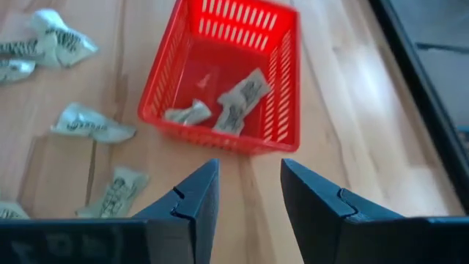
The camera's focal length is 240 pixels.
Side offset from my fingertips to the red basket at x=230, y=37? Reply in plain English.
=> Something like 14 mm to the left.
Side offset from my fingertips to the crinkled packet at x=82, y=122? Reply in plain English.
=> Something like 132 mm to the left.
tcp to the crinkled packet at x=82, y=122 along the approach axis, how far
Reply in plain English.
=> 86 mm forward.
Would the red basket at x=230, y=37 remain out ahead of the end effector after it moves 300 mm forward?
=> No.
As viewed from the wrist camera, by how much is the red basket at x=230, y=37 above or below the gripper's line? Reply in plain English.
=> Offset is 60 mm up.
